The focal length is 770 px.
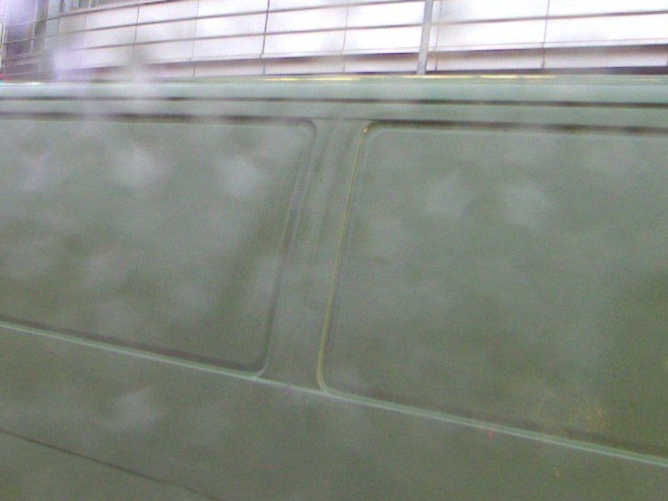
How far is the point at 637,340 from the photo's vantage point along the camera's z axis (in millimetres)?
1349

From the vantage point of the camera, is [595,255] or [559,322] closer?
[595,255]

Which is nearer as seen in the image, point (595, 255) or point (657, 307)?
point (595, 255)

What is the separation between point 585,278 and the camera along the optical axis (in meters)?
1.26

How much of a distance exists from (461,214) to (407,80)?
420mm

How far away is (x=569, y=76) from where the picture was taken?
5.06 ft

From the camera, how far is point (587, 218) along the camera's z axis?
1.46 metres

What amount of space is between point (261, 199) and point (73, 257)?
1.45ft

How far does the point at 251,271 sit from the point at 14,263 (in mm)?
636

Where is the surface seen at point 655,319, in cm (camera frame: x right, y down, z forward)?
(46, 10, 121)

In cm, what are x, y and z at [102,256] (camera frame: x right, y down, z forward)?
(-49, 1, 157)

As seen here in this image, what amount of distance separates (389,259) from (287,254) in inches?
7.6

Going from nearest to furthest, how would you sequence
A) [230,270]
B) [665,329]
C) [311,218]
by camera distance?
[665,329], [230,270], [311,218]

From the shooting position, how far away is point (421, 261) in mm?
1324

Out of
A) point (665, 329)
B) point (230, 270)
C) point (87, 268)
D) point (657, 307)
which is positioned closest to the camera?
point (665, 329)

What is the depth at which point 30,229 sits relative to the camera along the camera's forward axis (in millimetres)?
1744

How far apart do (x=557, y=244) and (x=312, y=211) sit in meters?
0.43

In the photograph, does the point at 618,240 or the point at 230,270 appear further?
the point at 230,270

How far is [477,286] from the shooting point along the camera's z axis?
1.40 metres

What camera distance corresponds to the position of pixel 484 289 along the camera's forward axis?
50.3 inches

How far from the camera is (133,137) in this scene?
5.43ft

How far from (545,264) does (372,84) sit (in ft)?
1.79

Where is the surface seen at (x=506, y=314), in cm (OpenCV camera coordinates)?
(29, 11, 140)
